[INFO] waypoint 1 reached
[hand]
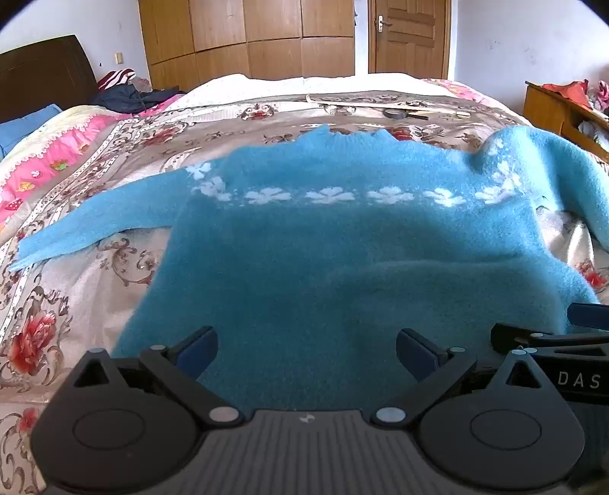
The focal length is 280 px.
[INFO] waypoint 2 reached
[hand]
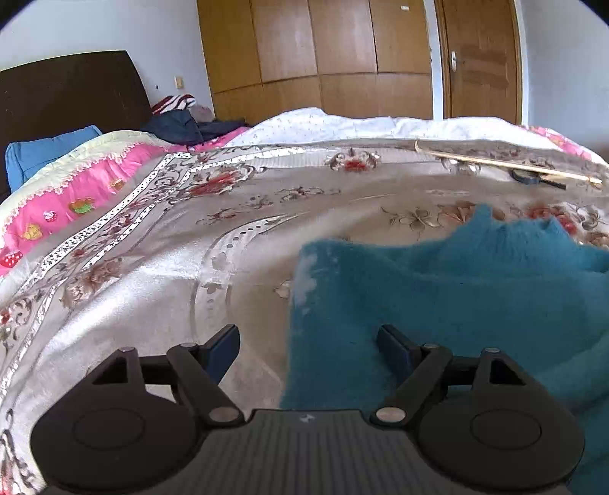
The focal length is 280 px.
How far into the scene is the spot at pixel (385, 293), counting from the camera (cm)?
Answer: 17.5 centimetres.
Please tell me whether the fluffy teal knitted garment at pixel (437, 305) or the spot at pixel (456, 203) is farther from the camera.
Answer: The spot at pixel (456, 203).
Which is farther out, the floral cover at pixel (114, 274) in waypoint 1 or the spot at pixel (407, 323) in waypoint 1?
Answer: The floral cover at pixel (114, 274) in waypoint 1.
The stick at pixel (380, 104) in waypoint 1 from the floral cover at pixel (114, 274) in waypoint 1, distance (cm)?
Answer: 77.6 centimetres.
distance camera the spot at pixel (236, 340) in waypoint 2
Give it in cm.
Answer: 13.0 centimetres.
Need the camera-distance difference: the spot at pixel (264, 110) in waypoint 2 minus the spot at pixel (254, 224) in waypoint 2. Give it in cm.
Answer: 163.7 centimetres.
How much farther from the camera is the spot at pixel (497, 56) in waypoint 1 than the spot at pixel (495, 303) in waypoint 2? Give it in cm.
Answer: 138.9 centimetres.
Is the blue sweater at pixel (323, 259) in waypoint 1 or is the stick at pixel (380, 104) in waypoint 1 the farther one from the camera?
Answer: The stick.
